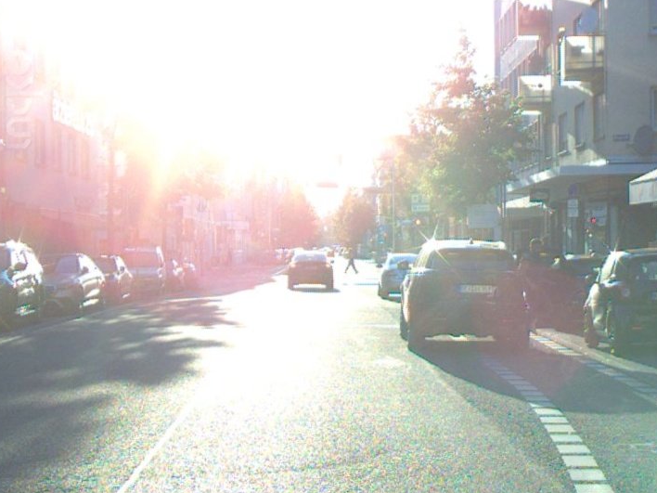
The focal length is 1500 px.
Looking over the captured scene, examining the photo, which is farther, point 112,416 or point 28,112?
point 28,112

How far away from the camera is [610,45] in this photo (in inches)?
1906

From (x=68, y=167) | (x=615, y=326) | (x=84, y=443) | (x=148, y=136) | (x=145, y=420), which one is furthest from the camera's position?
(x=68, y=167)

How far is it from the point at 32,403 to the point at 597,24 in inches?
1408

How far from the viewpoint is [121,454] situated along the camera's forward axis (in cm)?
1169

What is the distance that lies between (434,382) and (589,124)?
35666 millimetres

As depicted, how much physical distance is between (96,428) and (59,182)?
1899 inches

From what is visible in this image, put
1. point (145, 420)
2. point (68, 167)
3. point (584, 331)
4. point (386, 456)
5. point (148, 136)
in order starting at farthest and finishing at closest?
point (68, 167) → point (148, 136) → point (584, 331) → point (145, 420) → point (386, 456)

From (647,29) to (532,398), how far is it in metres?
34.2

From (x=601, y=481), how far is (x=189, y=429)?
14.2ft

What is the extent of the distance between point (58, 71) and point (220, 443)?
50864mm

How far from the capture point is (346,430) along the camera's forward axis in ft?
42.6

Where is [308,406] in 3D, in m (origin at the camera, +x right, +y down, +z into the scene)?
(-0.19, 1.54, 15.24)

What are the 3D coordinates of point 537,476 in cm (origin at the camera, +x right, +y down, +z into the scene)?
(145, 152, 1031)

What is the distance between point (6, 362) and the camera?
2238 cm

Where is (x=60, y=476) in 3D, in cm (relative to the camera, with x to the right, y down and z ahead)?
(-184, 152, 1059)

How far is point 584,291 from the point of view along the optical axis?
94.9ft

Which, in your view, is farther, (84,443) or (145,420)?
(145,420)

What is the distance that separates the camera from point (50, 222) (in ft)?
176

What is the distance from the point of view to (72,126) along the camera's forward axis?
63454 mm

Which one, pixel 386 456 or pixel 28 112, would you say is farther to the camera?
pixel 28 112

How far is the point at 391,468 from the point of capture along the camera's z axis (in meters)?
10.9

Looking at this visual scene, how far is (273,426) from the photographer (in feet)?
43.6
